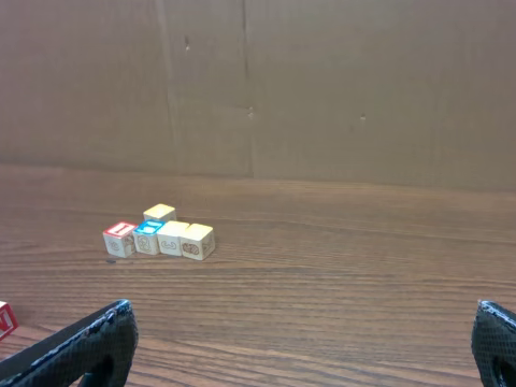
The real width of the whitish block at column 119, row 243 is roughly 35 millimeters.
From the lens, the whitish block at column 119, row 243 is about 416 millimeters away.
